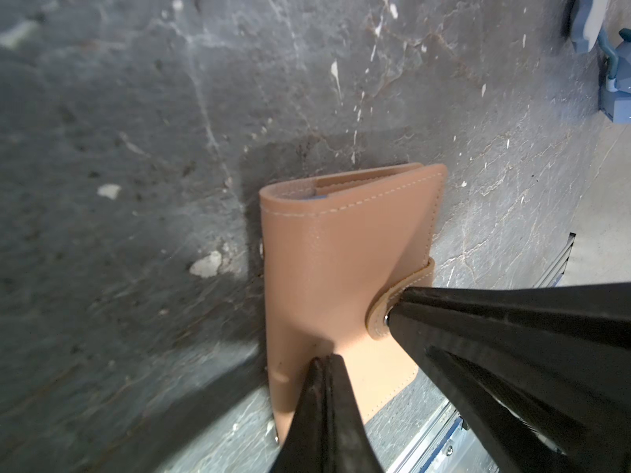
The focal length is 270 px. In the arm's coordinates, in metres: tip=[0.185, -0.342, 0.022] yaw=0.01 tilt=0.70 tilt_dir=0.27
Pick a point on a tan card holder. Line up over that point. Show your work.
Tan card holder: at (326, 299)
Spot straight below the gripper: (301, 352)
Error right in the picture: about -0.002 m
Error up in the picture: about 0.031 m
Picture right, in the arm's axes = (cos(yaw), sin(yaw)) = (cos(0.01), sin(0.01)) = (1.000, 0.010)
Picture up, in the arm's axes = (-sin(yaw), cos(yaw)) = (-0.010, 1.000)
Move = error right * picture right + error up * picture up = -0.002 * (1.000, 0.010) + 0.031 * (-0.010, 1.000) = (-0.002, 0.031) m
New position = tip + move = (0.185, -0.342) + (-0.002, 0.031) = (0.183, -0.311) m
Length of the move = sqrt((-0.002)^2 + 0.031^2) = 0.031 m
Lined up to begin with (within 0.02 m)? 0.031 >= 0.02, so no
